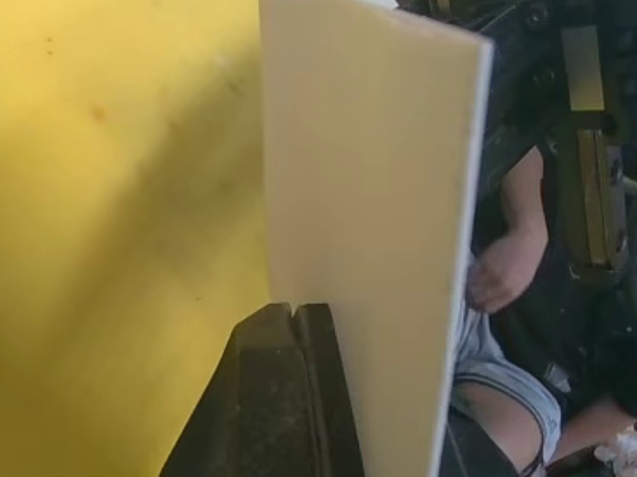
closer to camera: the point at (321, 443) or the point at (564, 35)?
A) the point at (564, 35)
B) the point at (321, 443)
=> B) the point at (321, 443)
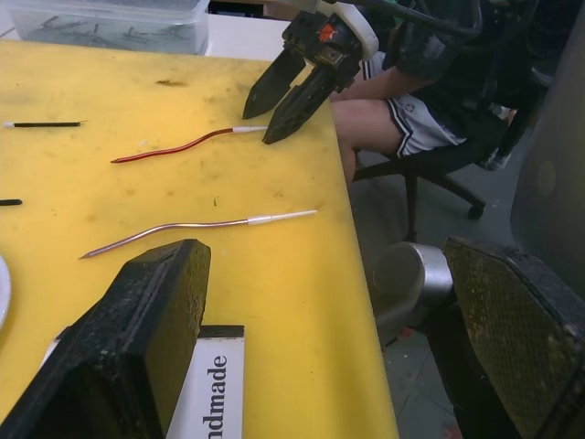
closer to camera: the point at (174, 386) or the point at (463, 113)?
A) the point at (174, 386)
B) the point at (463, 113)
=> A) the point at (174, 386)
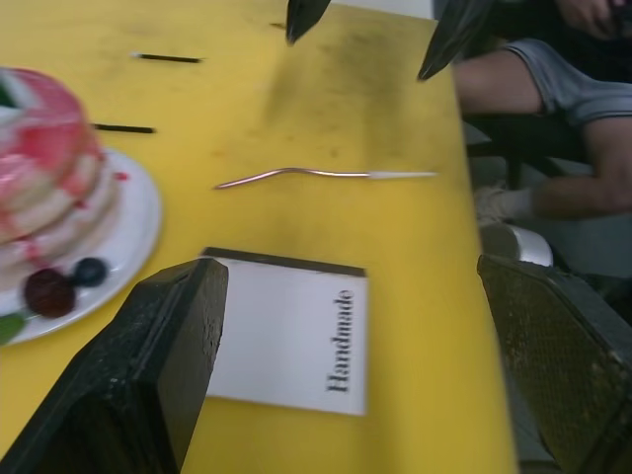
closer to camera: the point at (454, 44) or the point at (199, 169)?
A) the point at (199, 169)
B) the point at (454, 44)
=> B) the point at (454, 44)
